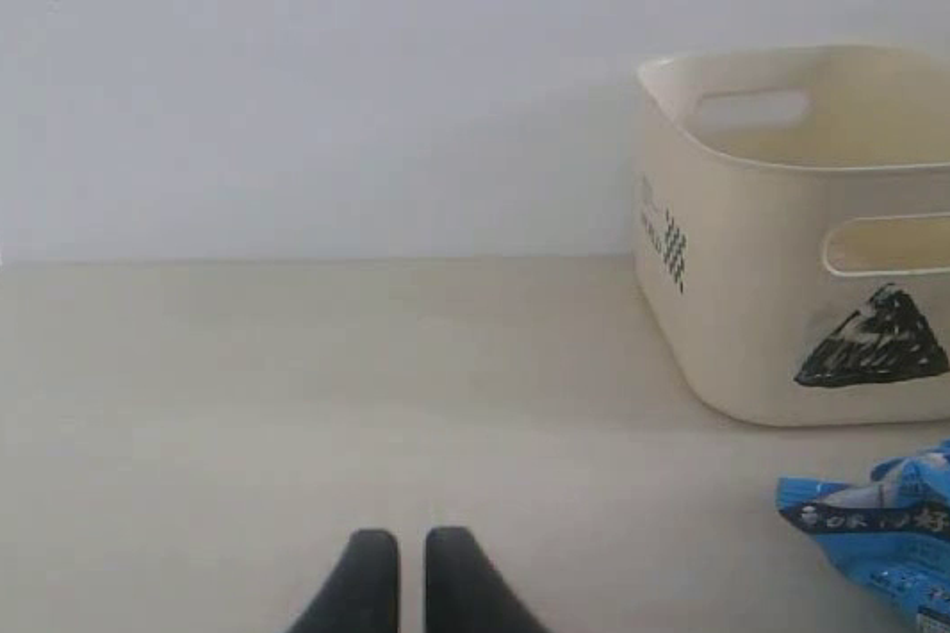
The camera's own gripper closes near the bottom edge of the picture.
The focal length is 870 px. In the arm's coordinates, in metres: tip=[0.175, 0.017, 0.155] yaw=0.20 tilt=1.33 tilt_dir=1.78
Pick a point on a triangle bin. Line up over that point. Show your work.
Triangle bin: at (740, 270)
Going straight down, the gripper lands: below the picture
Gap right in the picture ≈ 0.146 m
Gap up in the picture ≈ 0.287 m
Picture right, in the arm's axes = (cos(yaw), sin(yaw)) = (cos(0.20), sin(0.20)) = (0.980, 0.199)
Picture up, in the arm's axes = (-sin(yaw), cos(yaw)) = (-0.199, 0.980)
Move = gap right × picture right + gap up × picture up = 0.146 × (0.980, 0.199) + 0.287 × (-0.199, 0.980) = (0.086, 0.310) m
Goal = tip + move = (0.175, 0.017) + (0.086, 0.310) = (0.261, 0.327) m
Distance to move = √(0.086² + 0.310²) = 0.322 m
Lined up already (within 0.02 m)? 0.322 ≥ 0.02, so no
